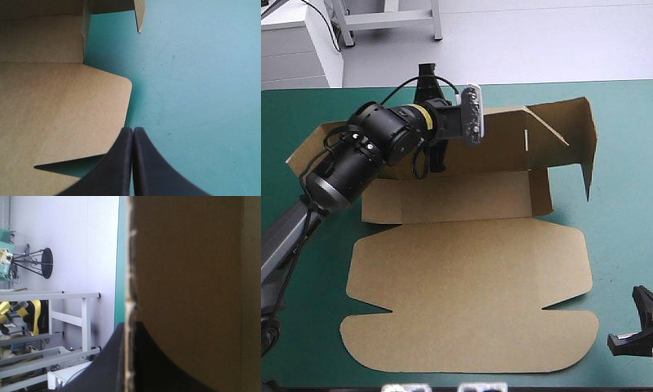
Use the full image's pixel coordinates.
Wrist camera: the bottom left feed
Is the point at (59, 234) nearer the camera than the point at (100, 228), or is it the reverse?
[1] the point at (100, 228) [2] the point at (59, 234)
[1]
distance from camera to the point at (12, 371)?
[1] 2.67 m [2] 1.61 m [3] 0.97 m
[2]
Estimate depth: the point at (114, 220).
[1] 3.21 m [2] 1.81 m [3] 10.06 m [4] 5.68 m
[2]
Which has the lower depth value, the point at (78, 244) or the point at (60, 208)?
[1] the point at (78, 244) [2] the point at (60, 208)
[1]
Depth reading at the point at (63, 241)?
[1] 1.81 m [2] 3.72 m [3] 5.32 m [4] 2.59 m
[4]
